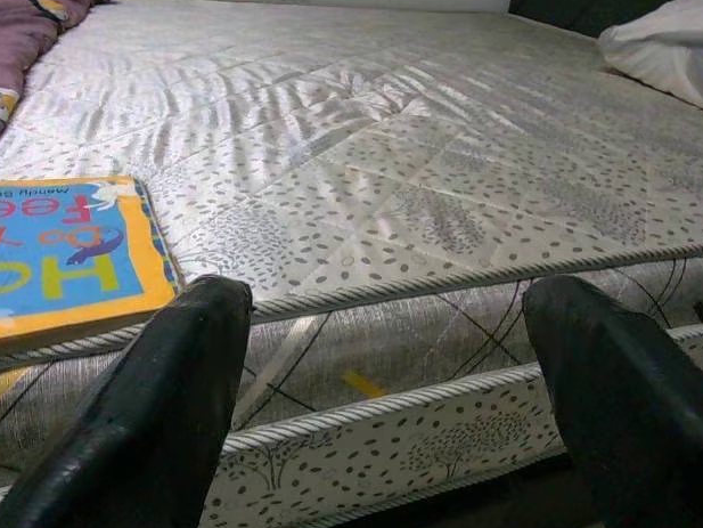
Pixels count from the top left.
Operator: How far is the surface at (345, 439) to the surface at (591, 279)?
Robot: Approx. 20.2 cm.
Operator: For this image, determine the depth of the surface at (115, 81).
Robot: Approx. 59.7 cm.
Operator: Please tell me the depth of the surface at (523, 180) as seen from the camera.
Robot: Approx. 43.3 cm.
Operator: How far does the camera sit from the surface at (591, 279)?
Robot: Approx. 32.5 cm.
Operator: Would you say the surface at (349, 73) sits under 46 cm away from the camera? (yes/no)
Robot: No.
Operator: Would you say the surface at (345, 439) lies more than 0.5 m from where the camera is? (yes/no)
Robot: No.
